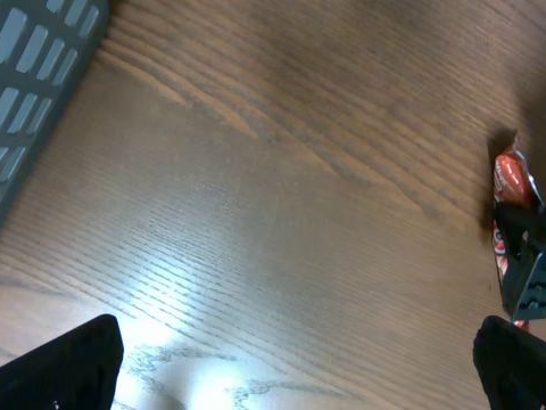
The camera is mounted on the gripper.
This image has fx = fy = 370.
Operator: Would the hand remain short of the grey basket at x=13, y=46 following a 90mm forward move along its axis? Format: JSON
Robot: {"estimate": true}
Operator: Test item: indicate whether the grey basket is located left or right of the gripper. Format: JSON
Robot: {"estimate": "left"}
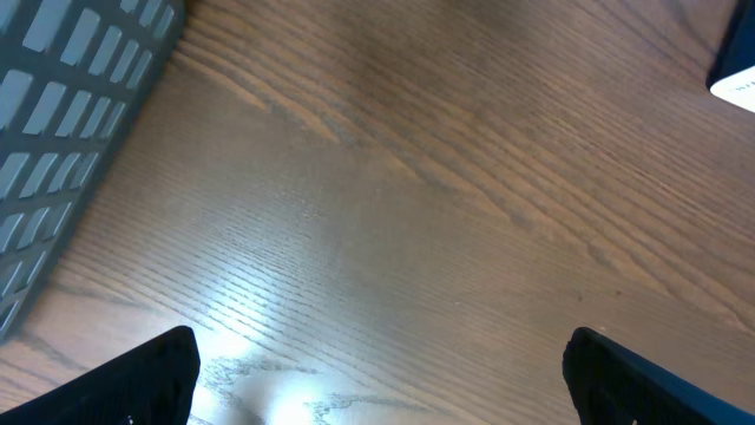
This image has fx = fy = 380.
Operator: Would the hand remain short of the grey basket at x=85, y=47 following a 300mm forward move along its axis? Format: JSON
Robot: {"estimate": false}
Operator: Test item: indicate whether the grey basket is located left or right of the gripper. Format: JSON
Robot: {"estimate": "left"}
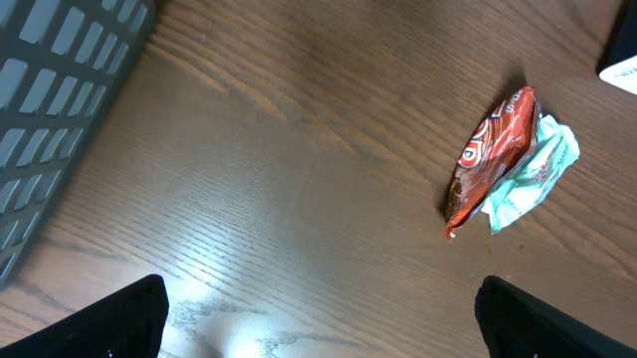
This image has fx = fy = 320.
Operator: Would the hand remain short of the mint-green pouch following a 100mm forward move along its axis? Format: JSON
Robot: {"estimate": true}
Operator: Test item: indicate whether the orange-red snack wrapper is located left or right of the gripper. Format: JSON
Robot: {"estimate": "right"}
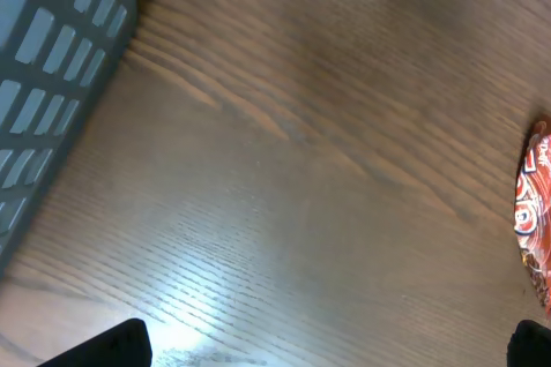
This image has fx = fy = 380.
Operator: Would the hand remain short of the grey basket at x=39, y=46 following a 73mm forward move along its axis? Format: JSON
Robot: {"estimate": true}
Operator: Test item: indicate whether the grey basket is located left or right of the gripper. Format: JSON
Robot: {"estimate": "left"}
